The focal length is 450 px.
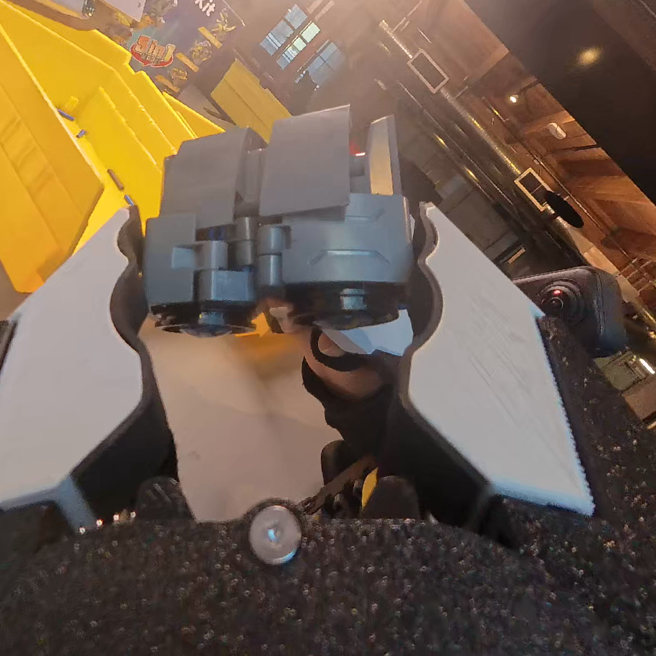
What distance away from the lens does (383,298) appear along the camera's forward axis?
123mm

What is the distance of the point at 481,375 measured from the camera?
0.083 m

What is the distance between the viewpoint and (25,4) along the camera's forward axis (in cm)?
18.2

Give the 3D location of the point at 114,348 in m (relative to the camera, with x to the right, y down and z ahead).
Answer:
(-0.039, 0.003, 0.080)

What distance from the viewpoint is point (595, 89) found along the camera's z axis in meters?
3.443

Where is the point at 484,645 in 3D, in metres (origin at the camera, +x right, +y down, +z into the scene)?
(0.015, 0.030, 0.052)

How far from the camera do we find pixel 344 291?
0.390 feet

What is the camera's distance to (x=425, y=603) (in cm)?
5.4

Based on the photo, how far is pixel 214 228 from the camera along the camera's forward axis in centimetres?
11.8

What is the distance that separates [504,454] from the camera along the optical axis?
72mm

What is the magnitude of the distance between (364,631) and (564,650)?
19 mm

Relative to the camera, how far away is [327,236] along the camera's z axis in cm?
11.6

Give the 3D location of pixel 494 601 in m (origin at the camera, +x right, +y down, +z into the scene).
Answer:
(0.017, 0.027, 0.055)
